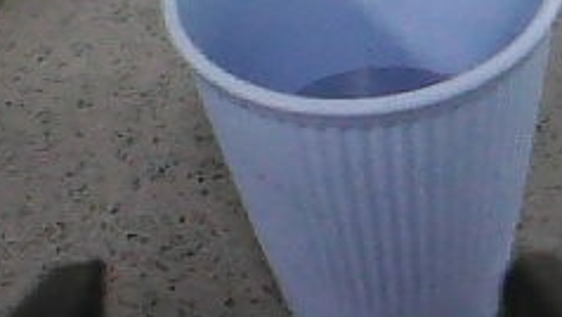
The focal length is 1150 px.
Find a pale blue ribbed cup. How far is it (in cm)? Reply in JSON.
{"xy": [362, 10], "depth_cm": 28.6}
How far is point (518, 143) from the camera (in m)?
0.239
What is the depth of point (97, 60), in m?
0.394
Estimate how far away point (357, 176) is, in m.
0.224
